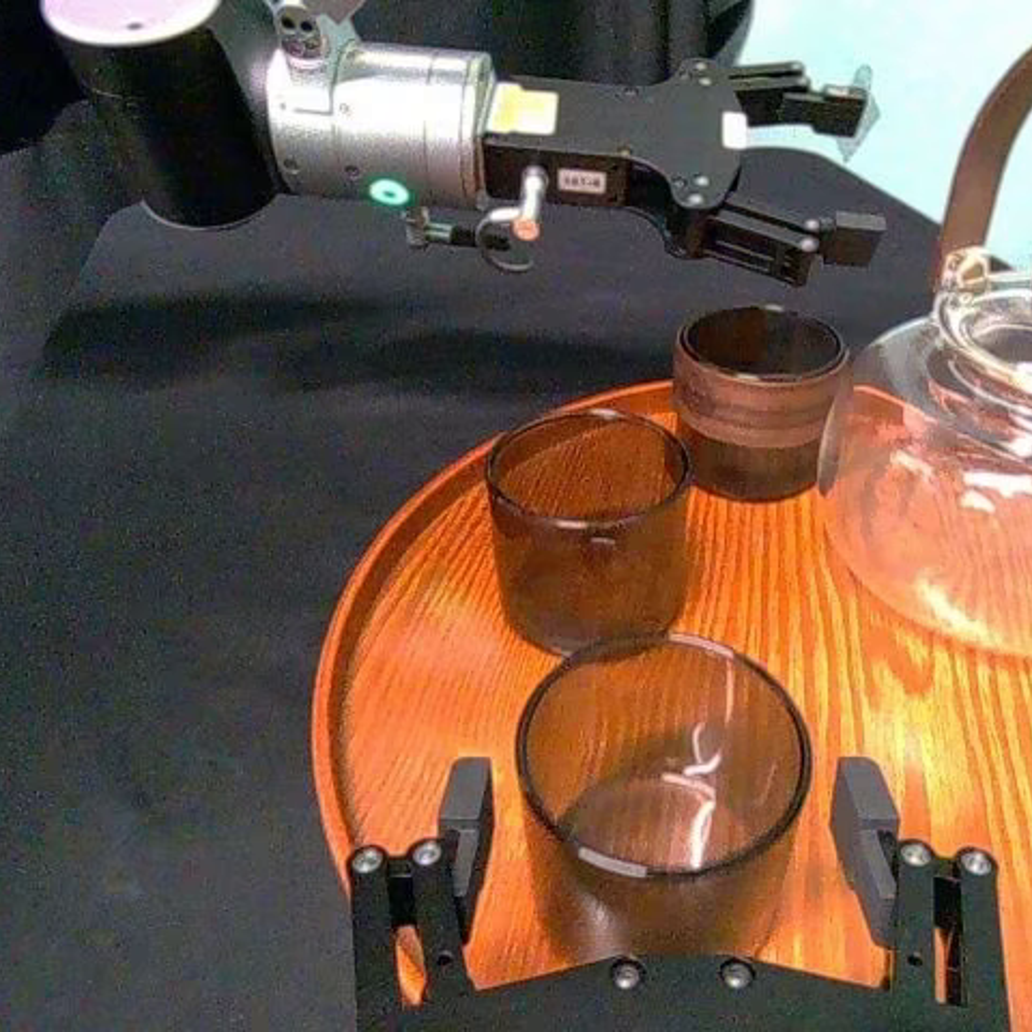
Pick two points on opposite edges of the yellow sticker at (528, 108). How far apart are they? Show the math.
Actual size ~ 2.4 cm
Opposite edges: (492, 106), (556, 110)
Apparent size = sqrt((556 - 492)**2 + (110 - 106)**2) = 64 px
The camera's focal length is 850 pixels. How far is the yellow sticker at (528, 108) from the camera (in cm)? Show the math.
Distance = focal length * actual size / apparent size = 850 * 2.4 / 64 = 31.9 cm
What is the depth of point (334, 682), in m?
0.257
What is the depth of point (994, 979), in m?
0.138
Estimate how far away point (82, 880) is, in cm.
22.6
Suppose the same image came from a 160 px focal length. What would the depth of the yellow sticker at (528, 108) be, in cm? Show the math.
Distance = focal length * actual size / apparent size = 160 * 2.4 / 64 = 6.0 cm
